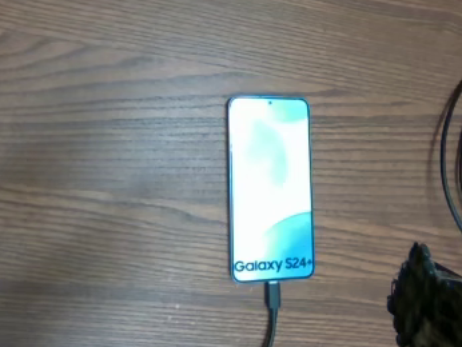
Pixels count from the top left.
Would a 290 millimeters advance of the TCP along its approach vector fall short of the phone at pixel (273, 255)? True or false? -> False.
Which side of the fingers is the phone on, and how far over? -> 63 millimeters to the right.
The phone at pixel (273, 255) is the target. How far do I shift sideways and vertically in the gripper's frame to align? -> 63 millimeters to the right; 189 millimeters down.
